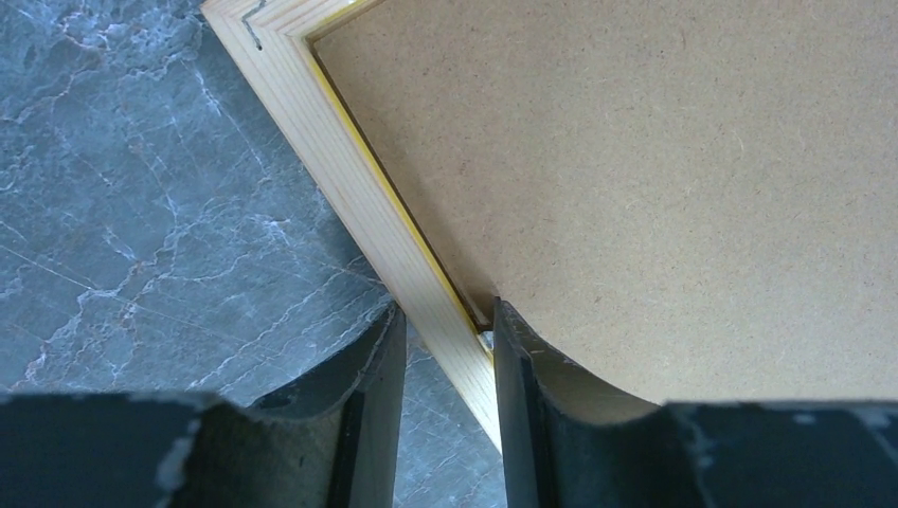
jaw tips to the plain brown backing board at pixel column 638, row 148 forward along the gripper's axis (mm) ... 31
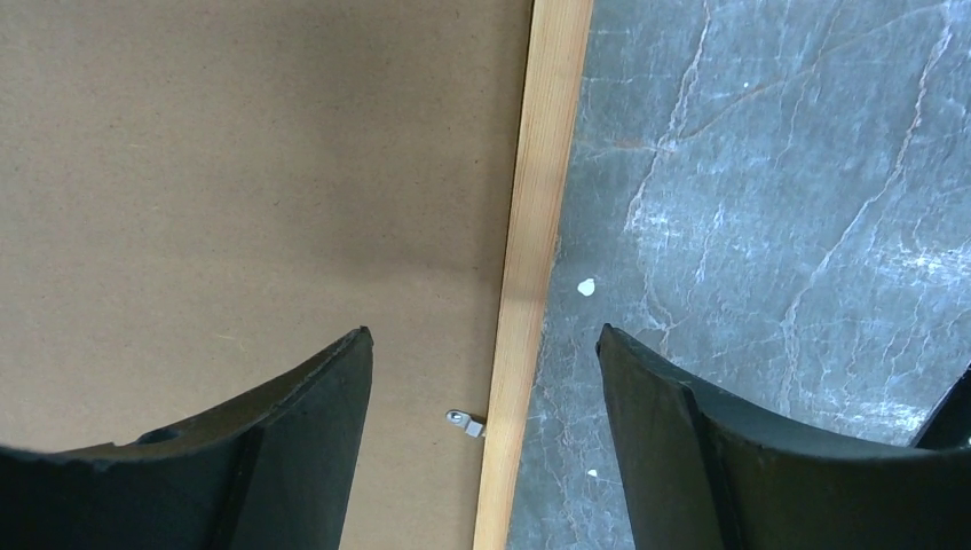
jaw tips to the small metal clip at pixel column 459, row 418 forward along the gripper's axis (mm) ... 10
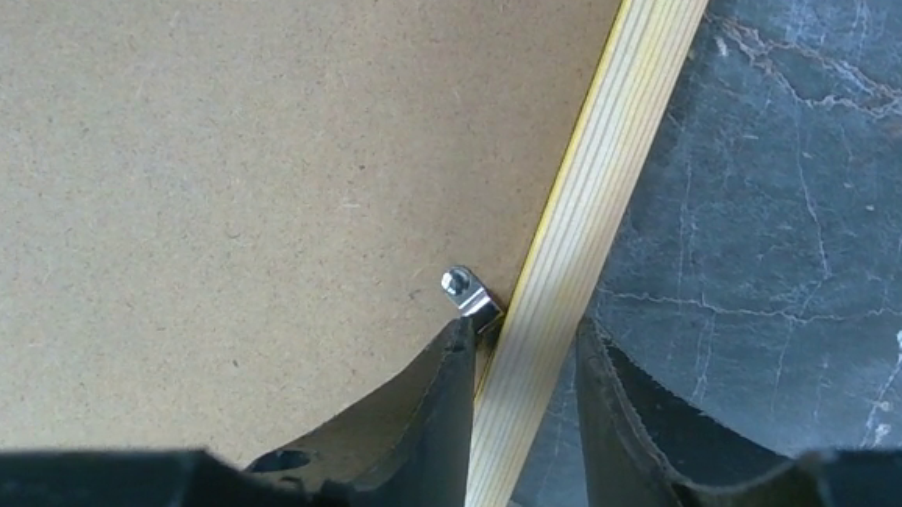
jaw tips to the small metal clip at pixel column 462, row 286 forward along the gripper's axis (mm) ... 14
